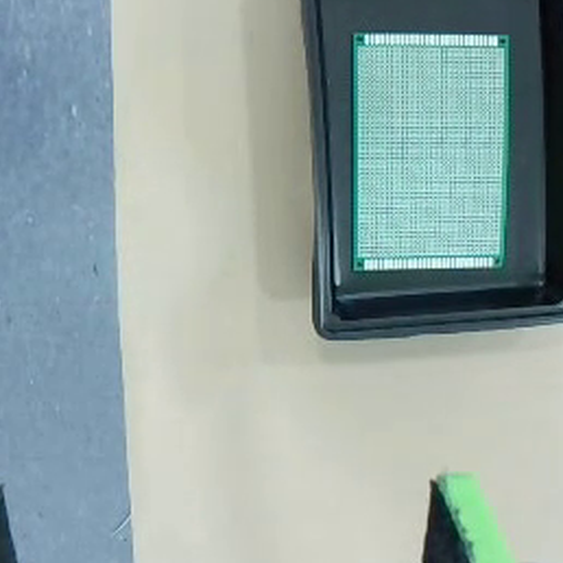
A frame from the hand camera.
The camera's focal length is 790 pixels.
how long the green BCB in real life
roughly 12.0 centimeters
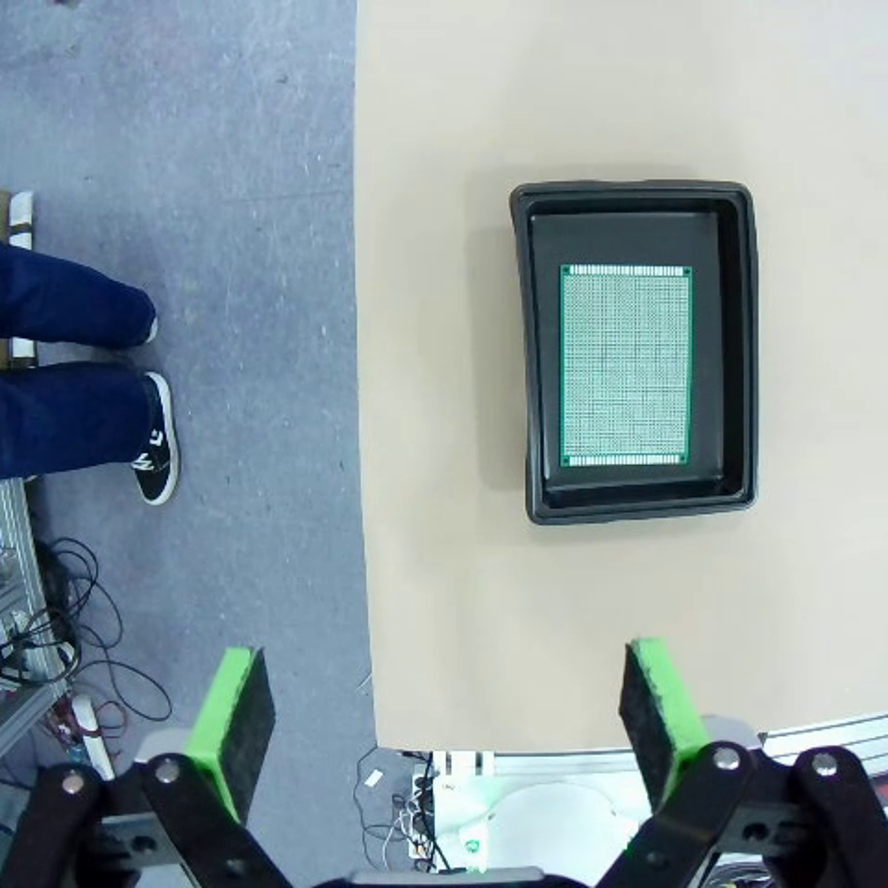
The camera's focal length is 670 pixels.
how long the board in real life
roughly 12.0 centimeters
